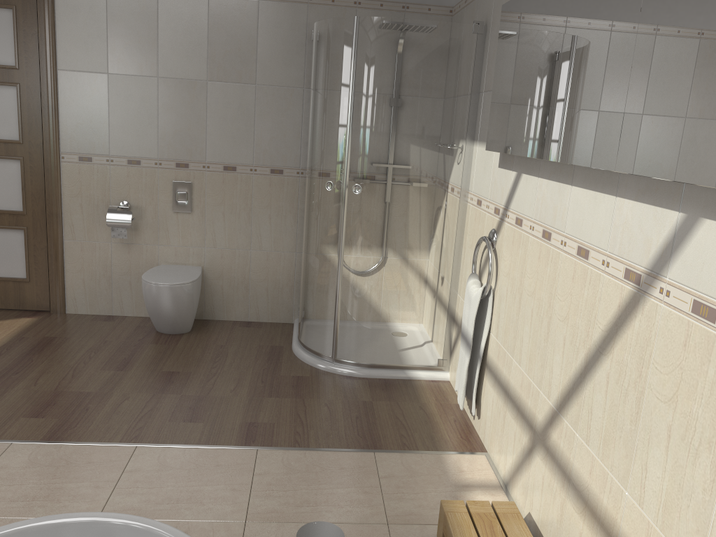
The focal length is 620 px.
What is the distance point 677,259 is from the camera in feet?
4.66

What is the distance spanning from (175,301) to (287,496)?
175cm

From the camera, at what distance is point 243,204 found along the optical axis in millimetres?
4086

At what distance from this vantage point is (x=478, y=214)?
3.08 metres

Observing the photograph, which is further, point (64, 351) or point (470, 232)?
point (64, 351)

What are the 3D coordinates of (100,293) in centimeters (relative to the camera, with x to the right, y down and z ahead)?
(-173, 17, 415)

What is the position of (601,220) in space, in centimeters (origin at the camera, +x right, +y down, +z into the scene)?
(71, -14, 180)

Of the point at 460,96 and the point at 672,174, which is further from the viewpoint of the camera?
the point at 460,96

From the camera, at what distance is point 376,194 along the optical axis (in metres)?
3.27

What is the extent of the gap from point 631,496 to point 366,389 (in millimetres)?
1860

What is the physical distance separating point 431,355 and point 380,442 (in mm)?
843

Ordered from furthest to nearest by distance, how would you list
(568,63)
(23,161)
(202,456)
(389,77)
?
(23,161)
(389,77)
(202,456)
(568,63)

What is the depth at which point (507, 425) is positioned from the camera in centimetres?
251

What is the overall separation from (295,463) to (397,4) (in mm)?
2828

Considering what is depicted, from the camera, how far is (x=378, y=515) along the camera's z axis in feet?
7.37

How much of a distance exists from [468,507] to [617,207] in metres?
1.11

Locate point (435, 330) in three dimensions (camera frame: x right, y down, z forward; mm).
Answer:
(435, 345, 3460)

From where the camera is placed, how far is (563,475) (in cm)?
196

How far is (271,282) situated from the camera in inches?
166

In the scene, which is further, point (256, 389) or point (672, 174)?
point (256, 389)

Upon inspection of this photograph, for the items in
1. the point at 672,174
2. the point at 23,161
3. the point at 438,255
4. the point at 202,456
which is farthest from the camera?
the point at 23,161

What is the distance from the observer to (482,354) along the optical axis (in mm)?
2807

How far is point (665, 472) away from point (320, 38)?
8.84ft
